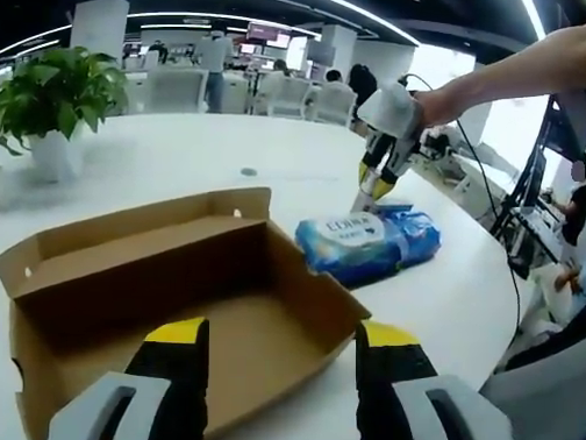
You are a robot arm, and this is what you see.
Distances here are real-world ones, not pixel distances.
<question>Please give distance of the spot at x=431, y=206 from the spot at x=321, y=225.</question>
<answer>49.9 cm</answer>
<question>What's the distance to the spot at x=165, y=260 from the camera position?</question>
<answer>21.1 cm</answer>
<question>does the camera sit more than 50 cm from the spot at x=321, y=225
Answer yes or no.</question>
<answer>no</answer>
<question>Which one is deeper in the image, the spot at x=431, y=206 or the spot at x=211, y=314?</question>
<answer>the spot at x=431, y=206</answer>
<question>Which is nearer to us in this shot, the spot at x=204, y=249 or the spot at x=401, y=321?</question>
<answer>the spot at x=204, y=249</answer>
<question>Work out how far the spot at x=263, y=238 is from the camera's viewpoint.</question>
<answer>27.4 cm</answer>
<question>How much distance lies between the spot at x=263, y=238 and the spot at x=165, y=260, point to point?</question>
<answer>11.0 cm</answer>
